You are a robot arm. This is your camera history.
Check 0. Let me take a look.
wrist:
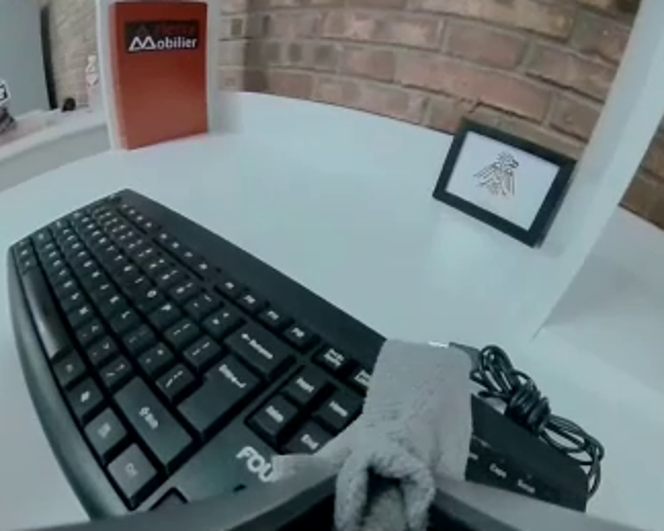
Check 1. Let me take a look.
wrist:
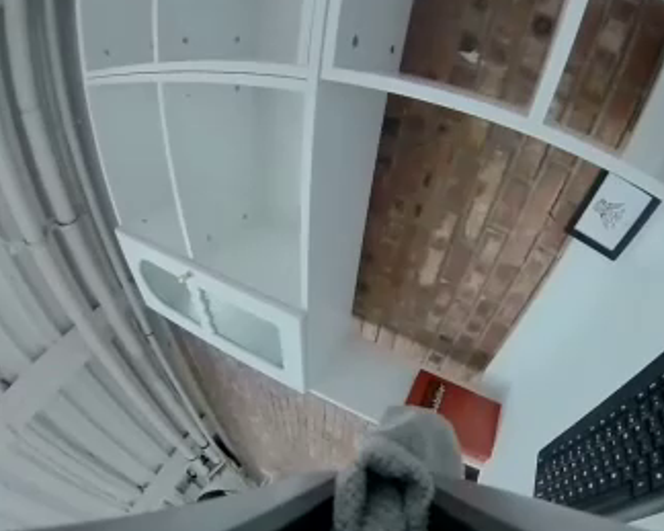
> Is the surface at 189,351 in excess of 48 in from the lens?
Yes.
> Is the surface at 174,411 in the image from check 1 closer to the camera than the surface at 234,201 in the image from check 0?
No.
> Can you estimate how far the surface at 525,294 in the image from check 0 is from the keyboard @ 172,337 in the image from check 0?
10.7 in.
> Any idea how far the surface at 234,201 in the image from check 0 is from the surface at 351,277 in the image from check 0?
7.0 in.
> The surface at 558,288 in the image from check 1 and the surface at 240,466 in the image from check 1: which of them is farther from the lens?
The surface at 240,466 in the image from check 1.
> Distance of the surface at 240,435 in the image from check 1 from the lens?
106.9 in.
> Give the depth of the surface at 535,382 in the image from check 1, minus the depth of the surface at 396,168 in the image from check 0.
4.0 in.
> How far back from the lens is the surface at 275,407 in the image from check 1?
72.3 in.
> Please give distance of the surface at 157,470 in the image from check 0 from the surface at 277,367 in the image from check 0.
2.7 in.
